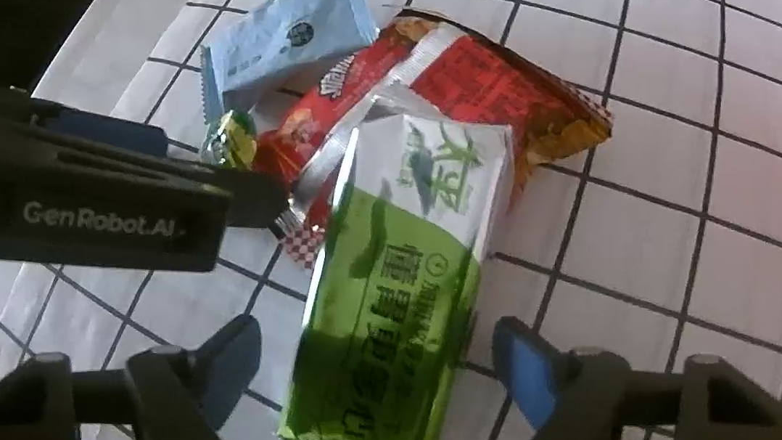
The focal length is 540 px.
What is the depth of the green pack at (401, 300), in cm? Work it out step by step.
Real size ~ 4.6 cm
Endpoints: (313, 277), (471, 319)
Size in pixels = sqrt((471 - 313)**2 + (319 - 277)**2) = 163 px
Distance = focal length * real size / size in pixels = 540 * 4.6 / 163 = 15.2 cm
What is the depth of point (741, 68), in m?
0.19
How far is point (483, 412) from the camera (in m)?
0.16
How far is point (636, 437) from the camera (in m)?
0.13
